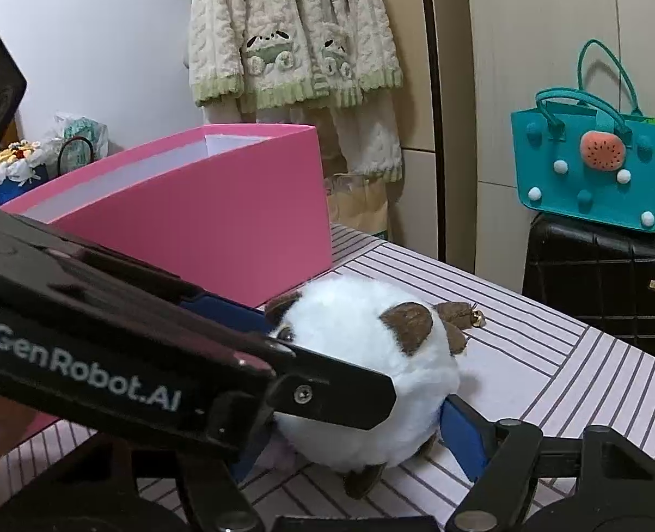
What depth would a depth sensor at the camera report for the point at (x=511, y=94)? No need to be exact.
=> 80 cm
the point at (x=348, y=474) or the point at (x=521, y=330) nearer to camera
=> the point at (x=348, y=474)
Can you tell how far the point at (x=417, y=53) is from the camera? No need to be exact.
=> 103 cm
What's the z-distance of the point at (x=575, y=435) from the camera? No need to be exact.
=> 15 cm
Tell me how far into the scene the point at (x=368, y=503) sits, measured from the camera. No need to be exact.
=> 14 cm
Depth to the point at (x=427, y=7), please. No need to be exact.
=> 65 cm
